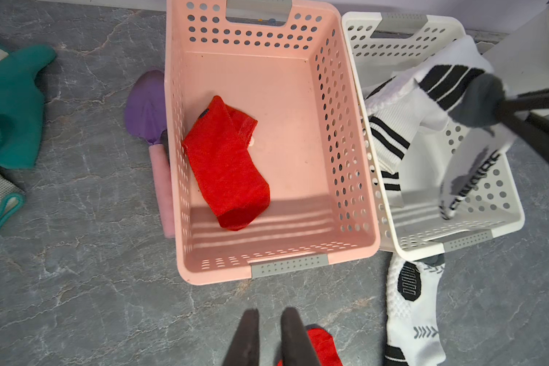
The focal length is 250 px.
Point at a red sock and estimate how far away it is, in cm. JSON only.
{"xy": [227, 166], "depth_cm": 29.8}
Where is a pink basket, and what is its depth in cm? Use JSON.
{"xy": [174, 120], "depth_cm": 24.9}
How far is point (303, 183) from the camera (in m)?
0.35
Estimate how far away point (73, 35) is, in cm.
31.7
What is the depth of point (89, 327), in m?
0.26
